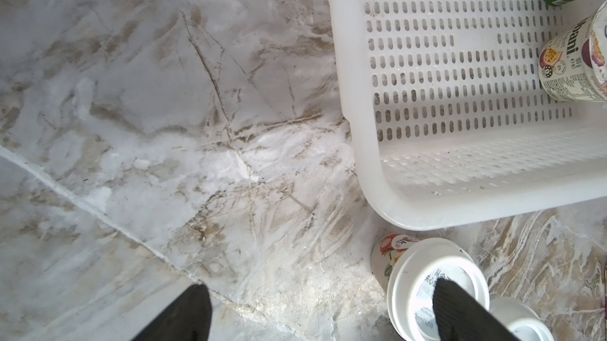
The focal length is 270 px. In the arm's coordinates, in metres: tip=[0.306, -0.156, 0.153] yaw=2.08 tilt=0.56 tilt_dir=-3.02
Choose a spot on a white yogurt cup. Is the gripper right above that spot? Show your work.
White yogurt cup: pixel (410, 263)
Where the gripper would land: (287, 214)
Offset right in the image: about 0.076 m
Offset up in the image: about -0.020 m
Image right, in the arm's axes = (cos(yaw), sin(yaw)) = (cos(2.08), sin(2.08)) = (-0.487, 0.873)
Image up, in the arm's axes = (-sin(yaw), cos(yaw)) = (-0.873, -0.487)
Move = offset right * image right + offset up * image up = 0.076 * (-0.487, 0.873) + (-0.020) * (-0.873, -0.487) = (-0.020, 0.076) m
New position = tip + move = (0.306, -0.156) + (-0.020, 0.076) = (0.286, -0.080) m
Distance to move = sqrt((-0.020)^2 + 0.076^2) = 0.079 m
Lined up (within 0.02 m)? 0.079 >= 0.02, so no
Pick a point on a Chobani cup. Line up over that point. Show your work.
Chobani cup: pixel (604, 62)
Where the gripper would land: (287, 214)
Offset right in the image: about 0.260 m
Offset up in the image: about 0.119 m
Image right, in the arm's axes = (cos(yaw), sin(yaw)) = (cos(2.08), sin(2.08)) = (-0.487, 0.873)
Image up, in the arm's axes = (-sin(yaw), cos(yaw)) = (-0.873, -0.487)
Move = offset right * image right + offset up * image up = 0.260 * (-0.487, 0.873) + 0.119 * (-0.873, -0.487) = (-0.231, 0.169) m
New position = tip + move = (0.306, -0.156) + (-0.231, 0.169) = (0.075, 0.013) m
Distance to move = sqrt((-0.231)^2 + 0.169^2) = 0.286 m
Lined up already (within 0.02 m)? 0.286 >= 0.02, so no
